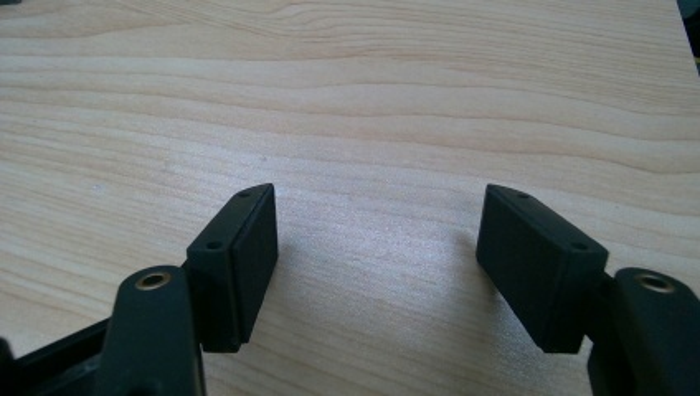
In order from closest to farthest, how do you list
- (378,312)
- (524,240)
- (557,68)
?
(524,240) → (378,312) → (557,68)

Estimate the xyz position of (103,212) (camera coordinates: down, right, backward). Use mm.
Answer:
(5, -83, -120)

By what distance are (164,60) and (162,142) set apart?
4.5cm

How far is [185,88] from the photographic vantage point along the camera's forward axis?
5.73 inches

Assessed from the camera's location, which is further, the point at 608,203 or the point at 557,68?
the point at 557,68

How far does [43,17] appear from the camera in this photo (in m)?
0.167

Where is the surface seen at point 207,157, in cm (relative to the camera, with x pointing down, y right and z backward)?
(-1.5, -5.1, -13.0)

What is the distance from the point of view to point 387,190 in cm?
12.4

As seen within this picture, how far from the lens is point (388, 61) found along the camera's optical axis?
0.502 feet

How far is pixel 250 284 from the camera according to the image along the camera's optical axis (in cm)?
7.4

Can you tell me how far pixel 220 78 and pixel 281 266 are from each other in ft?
0.283

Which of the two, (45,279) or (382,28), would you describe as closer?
(45,279)

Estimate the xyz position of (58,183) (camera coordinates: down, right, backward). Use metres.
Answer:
(-0.005, -0.102, -0.125)

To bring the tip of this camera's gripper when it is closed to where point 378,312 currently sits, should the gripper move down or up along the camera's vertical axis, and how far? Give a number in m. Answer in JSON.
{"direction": "down", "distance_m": 0.027}

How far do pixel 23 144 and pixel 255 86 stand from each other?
0.287ft

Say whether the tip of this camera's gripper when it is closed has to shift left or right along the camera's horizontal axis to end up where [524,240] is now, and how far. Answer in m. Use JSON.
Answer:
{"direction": "right", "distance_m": 0.028}

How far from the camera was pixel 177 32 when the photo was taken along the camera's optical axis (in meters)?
0.162

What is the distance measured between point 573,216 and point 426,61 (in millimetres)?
84

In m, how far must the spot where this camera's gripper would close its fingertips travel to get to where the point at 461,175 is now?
0.037

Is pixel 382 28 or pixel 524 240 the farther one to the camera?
pixel 382 28

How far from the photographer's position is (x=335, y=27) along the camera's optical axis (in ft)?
0.537

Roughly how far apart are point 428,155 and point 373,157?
20 millimetres

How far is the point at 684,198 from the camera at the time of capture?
0.122m

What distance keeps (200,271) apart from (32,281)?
0.083m

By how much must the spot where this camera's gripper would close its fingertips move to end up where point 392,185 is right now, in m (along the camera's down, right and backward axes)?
(-0.011, 0.006, -0.012)

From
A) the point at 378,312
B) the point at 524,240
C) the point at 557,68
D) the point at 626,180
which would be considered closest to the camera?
the point at 524,240

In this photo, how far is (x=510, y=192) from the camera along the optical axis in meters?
0.089
